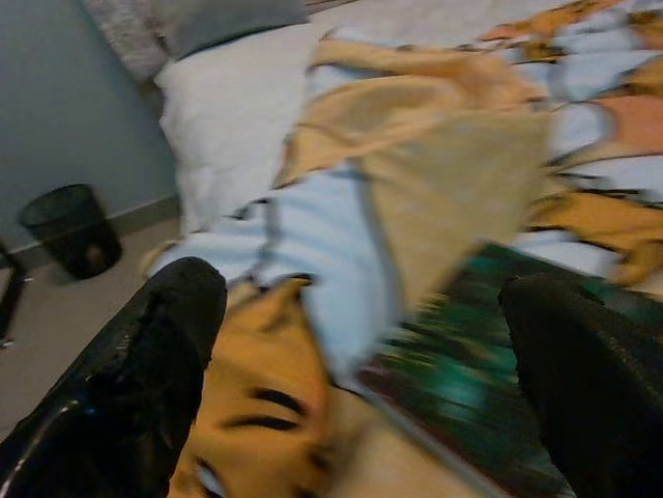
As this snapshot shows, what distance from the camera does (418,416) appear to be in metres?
0.201

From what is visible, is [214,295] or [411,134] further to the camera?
[411,134]

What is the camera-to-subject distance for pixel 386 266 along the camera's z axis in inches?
10.40

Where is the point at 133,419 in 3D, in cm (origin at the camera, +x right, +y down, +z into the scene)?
(-3.0, 2.6, 6.3)

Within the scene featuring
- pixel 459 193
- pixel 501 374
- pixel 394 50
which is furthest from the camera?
pixel 394 50

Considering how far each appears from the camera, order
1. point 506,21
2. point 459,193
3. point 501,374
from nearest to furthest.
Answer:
point 501,374, point 459,193, point 506,21

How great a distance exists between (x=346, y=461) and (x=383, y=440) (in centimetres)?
2.0

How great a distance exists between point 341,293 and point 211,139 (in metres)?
0.485

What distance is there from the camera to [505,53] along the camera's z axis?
1.729ft

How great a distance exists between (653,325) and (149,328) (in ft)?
0.787

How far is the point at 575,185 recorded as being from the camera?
32.2cm

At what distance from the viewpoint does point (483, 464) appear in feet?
0.594

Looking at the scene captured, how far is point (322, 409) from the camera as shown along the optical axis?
0.675 feet

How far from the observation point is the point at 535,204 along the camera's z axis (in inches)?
12.17

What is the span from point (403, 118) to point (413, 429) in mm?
257

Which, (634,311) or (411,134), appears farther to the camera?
(411,134)

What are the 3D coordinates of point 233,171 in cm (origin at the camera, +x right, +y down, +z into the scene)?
(-12.8, -9.7, 54.2)

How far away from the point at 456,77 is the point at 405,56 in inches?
2.96

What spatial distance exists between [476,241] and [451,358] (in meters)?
0.097

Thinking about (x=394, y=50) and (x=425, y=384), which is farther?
(x=394, y=50)

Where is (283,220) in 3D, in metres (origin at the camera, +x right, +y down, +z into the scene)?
(-0.034, -0.018, 0.291)

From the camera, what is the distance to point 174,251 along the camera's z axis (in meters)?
0.317

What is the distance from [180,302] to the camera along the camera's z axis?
80mm
